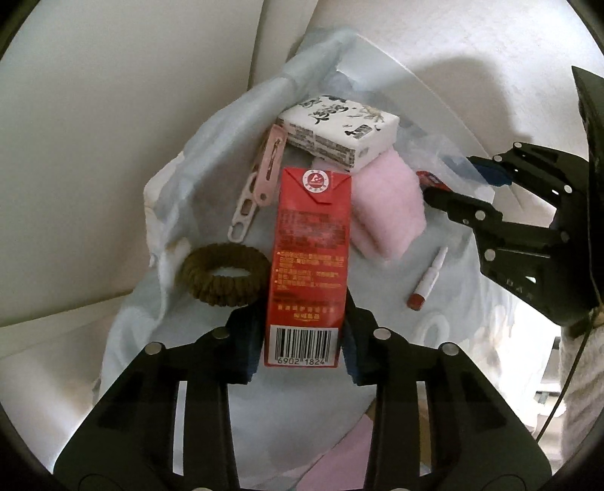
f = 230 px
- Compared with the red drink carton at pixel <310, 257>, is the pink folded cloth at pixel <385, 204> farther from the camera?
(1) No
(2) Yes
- 2
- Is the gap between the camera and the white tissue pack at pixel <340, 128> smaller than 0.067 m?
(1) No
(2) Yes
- 1
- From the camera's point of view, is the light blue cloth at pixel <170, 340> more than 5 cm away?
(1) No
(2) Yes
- 2
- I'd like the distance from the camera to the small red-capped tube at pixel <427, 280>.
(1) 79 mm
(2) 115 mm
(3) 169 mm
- 3
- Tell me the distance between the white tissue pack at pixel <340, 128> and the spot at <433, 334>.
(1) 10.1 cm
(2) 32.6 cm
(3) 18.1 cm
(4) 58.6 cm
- 3
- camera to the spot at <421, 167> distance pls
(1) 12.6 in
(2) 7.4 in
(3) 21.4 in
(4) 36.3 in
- 2
